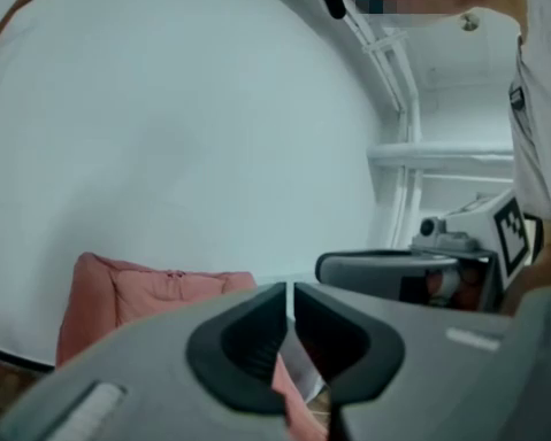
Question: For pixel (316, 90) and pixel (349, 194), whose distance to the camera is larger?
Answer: pixel (349, 194)

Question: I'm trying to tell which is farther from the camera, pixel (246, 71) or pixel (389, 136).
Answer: pixel (389, 136)

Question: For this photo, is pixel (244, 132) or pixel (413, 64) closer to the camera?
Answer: pixel (244, 132)

